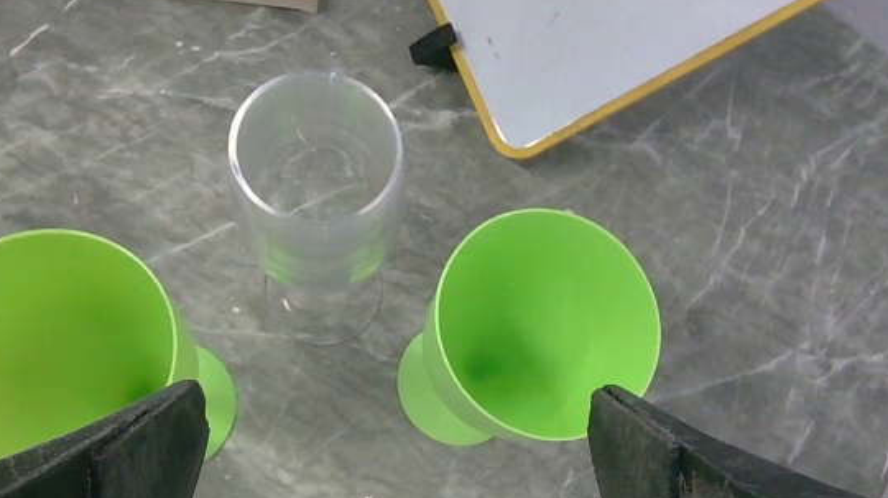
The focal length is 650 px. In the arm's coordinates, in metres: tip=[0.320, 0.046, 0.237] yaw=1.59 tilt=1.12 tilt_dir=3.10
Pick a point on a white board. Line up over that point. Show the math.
White board: at (576, 18)
Where the gripper would land: (365, 437)
Error right in the picture: about 0.114 m
Error up in the picture: about 0.240 m
Picture right, in the arm's axes = (cos(yaw), sin(yaw)) = (cos(1.59), sin(1.59)) = (-0.019, 1.000)
Picture up, in the arm's axes = (-sin(yaw), cos(yaw)) = (-1.000, -0.019)
Move = error right * picture right + error up * picture up = 0.114 * (-0.019, 1.000) + 0.240 * (-1.000, -0.019) = (-0.242, 0.109) m
Goal = tip + move = (0.320, 0.046) + (-0.242, 0.109) = (0.078, 0.155) m
Length of the move = sqrt((-0.242)^2 + 0.109^2) = 0.265 m
Lined up to begin with (within 0.02 m)? 0.265 >= 0.02, so no
